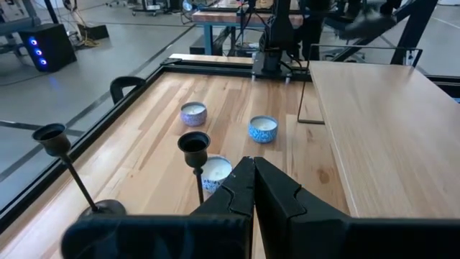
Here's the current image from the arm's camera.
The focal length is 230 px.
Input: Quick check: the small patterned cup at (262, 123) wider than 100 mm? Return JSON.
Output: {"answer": false}
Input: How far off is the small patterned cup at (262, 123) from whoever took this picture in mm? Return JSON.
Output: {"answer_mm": 516}
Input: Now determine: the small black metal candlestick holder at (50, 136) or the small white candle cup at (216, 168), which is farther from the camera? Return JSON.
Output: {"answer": "small white candle cup"}
